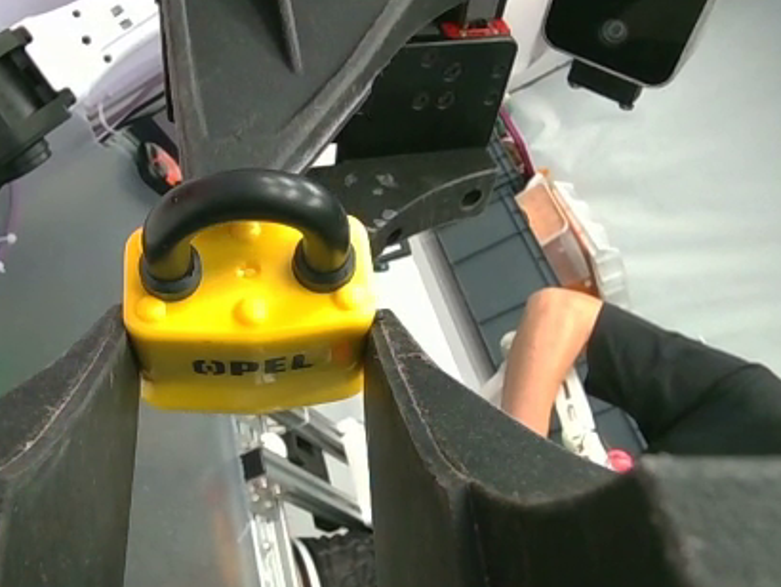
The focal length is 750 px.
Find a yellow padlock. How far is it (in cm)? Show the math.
Pixel: (248, 267)
Edge pixels: (124, 291), (372, 291)
Size in the image = 372 − 124 = 248 px
Real size ≈ 4.2 cm
Depth = focal length × real size ÷ size in the image = 750 × 4.2 ÷ 248 = 12.7 cm
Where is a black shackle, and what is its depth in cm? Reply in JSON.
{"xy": [248, 195], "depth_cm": 10.5}
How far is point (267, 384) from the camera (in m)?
0.13
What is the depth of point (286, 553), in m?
0.81
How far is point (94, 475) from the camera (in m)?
0.10
